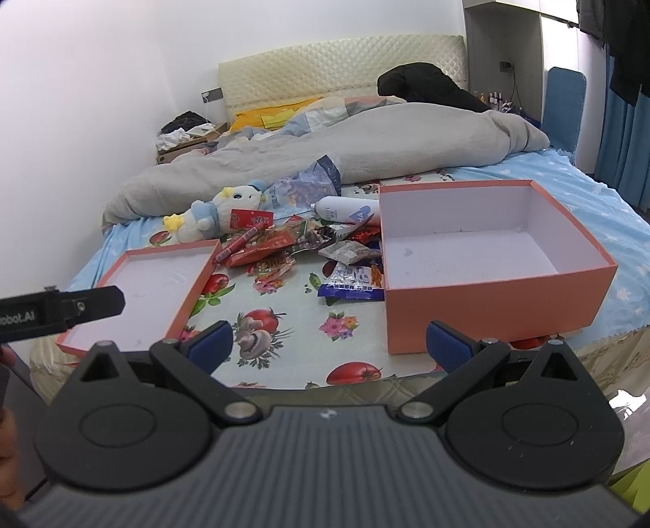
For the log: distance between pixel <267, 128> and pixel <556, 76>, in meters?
1.903
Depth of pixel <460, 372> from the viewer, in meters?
0.069
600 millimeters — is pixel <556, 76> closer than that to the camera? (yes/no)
no
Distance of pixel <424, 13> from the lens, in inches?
62.7
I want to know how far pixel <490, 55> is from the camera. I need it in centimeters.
166.8
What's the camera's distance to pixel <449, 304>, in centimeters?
31.8
